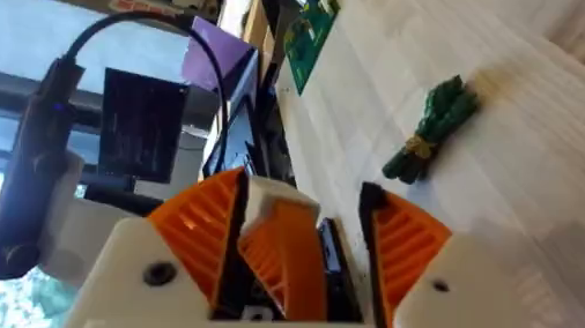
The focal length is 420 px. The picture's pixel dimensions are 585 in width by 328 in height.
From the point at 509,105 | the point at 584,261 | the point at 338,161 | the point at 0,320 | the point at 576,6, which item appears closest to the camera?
the point at 584,261

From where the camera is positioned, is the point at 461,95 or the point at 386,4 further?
the point at 386,4

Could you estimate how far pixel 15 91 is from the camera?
3476 mm

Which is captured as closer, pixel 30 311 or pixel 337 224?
pixel 337 224

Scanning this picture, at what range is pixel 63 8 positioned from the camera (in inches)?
123.35

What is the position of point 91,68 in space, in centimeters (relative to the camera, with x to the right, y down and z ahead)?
(-162.5, -77.4, 342.8)

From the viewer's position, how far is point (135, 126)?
2101mm

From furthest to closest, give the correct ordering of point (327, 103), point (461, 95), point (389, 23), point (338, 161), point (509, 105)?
point (327, 103) → point (338, 161) → point (389, 23) → point (461, 95) → point (509, 105)

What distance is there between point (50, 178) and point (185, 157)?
287.4cm

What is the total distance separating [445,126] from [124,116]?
77.11 inches

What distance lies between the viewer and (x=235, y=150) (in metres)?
0.895

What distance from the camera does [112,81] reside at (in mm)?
1893

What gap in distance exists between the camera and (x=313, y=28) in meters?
0.688

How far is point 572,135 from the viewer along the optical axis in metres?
0.243

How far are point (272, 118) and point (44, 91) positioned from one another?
0.620 metres

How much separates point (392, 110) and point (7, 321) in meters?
3.397

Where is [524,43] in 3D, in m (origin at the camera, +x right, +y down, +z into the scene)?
(0.159, -0.083, 0.288)

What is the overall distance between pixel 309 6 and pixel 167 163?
5.727ft

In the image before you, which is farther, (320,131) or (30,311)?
(30,311)

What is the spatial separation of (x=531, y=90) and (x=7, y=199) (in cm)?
34.6

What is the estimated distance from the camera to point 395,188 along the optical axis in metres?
0.400

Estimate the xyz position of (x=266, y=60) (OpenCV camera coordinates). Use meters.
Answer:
(-0.087, -0.345, 1.407)

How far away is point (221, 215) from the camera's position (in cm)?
17.1
